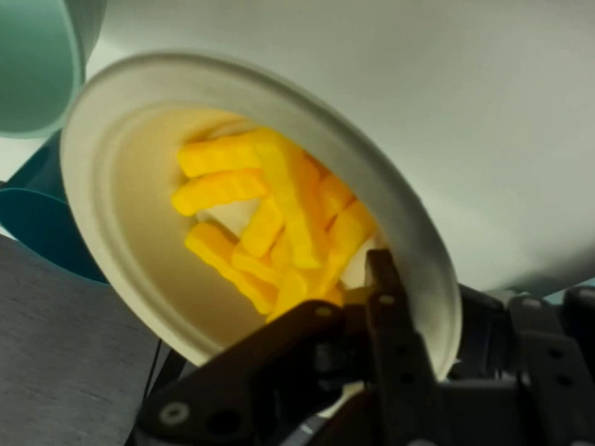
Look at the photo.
From the camera, how far is the cream plate @ (134, 248), in mm? Answer in a sentence.
Answer:
The distance between the camera and the cream plate @ (134, 248) comes out to 210 millimetres.
Camera distance of the point at (359, 84), in mm? Answer in a sentence.
Answer:
The distance from the camera to the point at (359, 84) is 250 millimetres.
Let me know the depth of the point at (527, 132). Give it in mm. Answer in a sentence.
Answer:
From where the picture was taken, the point at (527, 132) is about 240 millimetres away.
I need to know if the point at (18, 194) is closer than 500 millimetres to the camera. (yes/no)
Answer:
yes
